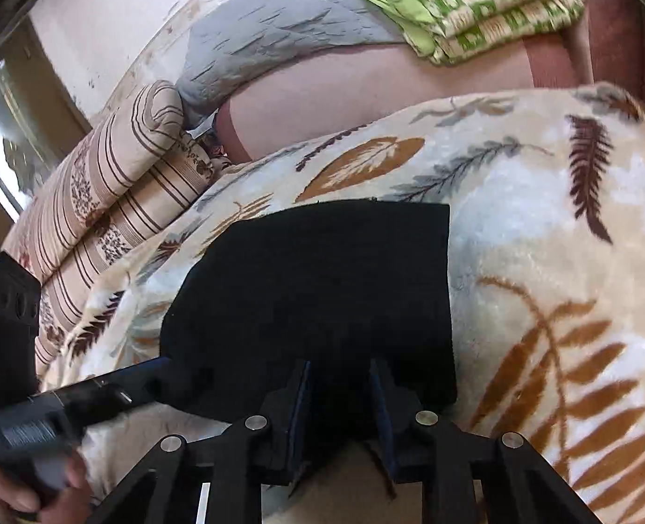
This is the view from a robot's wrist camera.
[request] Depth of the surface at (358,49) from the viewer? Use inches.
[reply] 16.5
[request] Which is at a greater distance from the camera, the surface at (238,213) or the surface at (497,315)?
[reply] surface at (238,213)
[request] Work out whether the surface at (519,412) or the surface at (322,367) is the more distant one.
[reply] surface at (322,367)
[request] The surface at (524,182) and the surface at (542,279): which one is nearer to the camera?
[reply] surface at (542,279)
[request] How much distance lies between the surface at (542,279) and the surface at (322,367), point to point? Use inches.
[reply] 4.4
